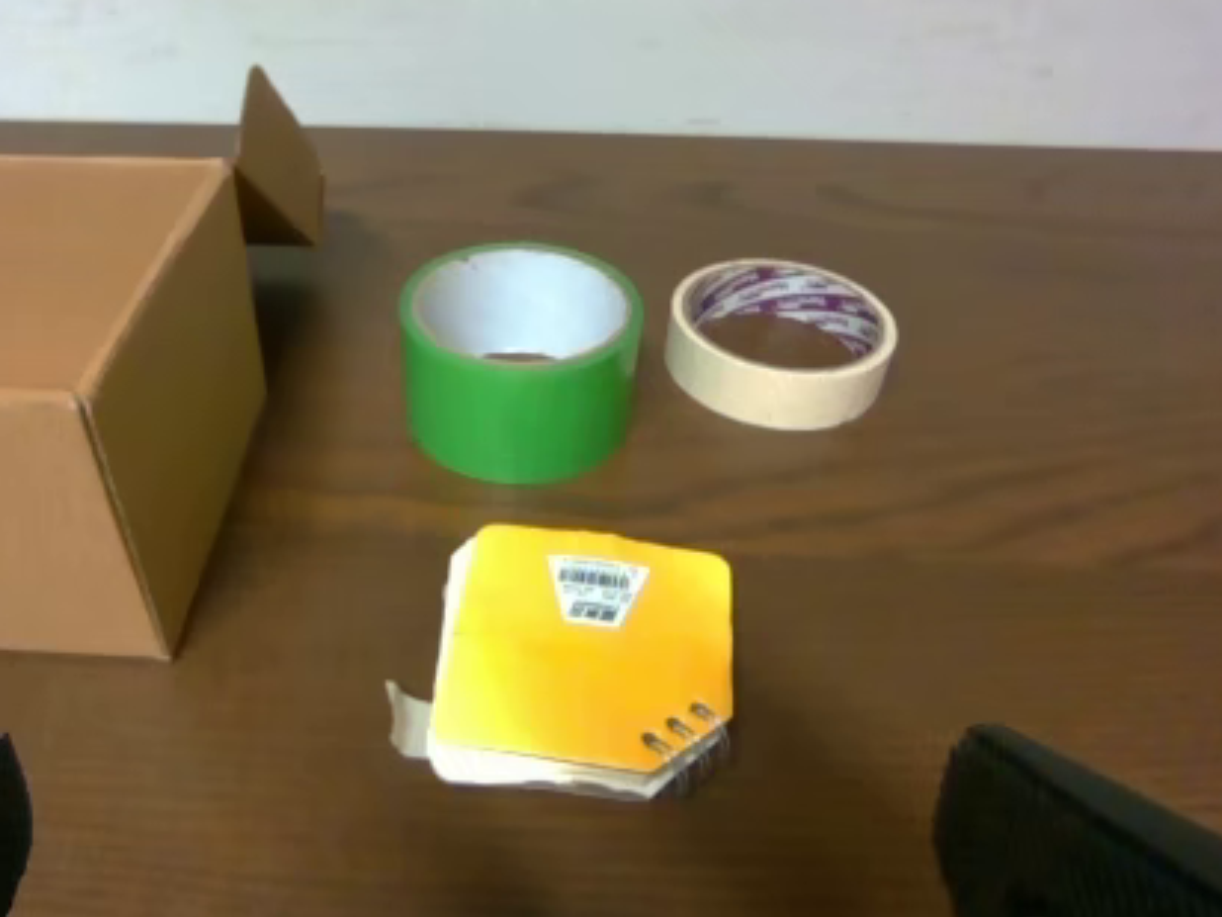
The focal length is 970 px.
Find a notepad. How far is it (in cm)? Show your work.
Pixel: (579, 657)
Endpoints: (436, 651), (729, 673)
Apparent size = sqrt((729 - 436)^2 + (673 - 651)^2) = 294 px
Real size ≈ 8.2 cm
Distance from the camera = focal length * real size / apparent size = 970 * 8.2 / 294 = 27.1 cm
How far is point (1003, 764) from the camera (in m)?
0.084
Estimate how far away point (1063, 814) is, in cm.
7.5
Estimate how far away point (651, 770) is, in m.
0.250
